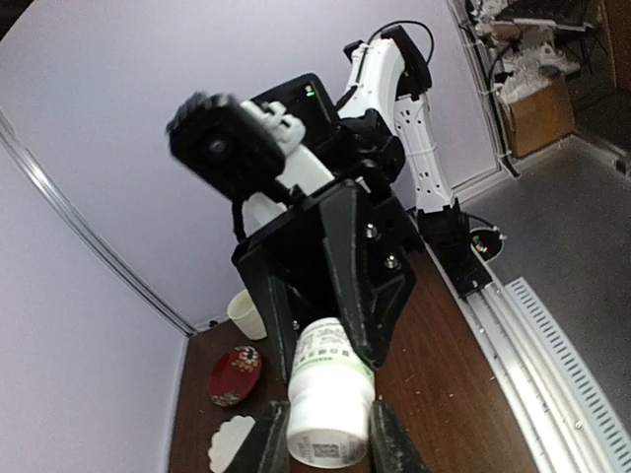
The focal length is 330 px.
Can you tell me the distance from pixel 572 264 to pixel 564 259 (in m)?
0.020

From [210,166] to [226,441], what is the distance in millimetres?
591

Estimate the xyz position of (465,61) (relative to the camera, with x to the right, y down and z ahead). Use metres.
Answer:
(0.309, -0.404, 0.607)

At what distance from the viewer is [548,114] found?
667 millimetres

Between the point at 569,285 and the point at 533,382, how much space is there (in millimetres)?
185

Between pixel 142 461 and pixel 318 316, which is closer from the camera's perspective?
pixel 318 316

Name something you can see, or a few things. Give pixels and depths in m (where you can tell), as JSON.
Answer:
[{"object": "red dish", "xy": [236, 375], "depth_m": 0.692}, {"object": "cup", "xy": [247, 315], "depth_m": 0.707}, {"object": "white scalloped dish", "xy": [234, 440]}]

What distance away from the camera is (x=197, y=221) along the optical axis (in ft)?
2.536

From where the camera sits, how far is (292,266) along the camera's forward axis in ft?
0.596

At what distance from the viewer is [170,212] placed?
2.463 ft

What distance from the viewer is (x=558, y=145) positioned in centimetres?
69.8

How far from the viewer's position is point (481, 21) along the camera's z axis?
1.626 feet

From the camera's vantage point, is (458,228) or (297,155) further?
(458,228)

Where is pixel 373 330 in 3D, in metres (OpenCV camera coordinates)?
(0.018, 0.031, 0.118)

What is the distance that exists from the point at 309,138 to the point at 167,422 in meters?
0.800

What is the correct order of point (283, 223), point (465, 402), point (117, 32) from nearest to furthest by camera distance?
1. point (283, 223)
2. point (465, 402)
3. point (117, 32)

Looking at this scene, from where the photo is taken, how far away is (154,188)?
2.333ft

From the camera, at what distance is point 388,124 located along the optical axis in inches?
13.02
